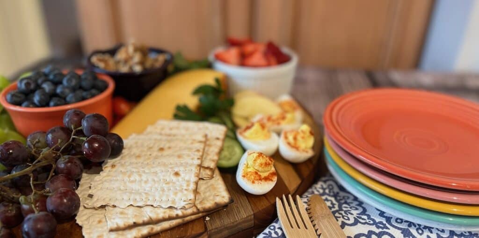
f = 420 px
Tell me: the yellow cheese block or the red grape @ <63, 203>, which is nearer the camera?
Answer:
red grape
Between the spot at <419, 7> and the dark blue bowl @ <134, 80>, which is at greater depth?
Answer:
spot at <419, 7>
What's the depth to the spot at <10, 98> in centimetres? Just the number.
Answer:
40
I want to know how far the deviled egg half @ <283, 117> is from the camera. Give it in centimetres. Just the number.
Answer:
45
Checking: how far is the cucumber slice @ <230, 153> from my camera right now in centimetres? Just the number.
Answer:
41
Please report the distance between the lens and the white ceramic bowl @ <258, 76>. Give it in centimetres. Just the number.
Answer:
53
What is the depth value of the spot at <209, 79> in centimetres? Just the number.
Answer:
53
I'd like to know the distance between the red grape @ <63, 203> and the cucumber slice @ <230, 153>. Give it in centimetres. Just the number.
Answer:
16
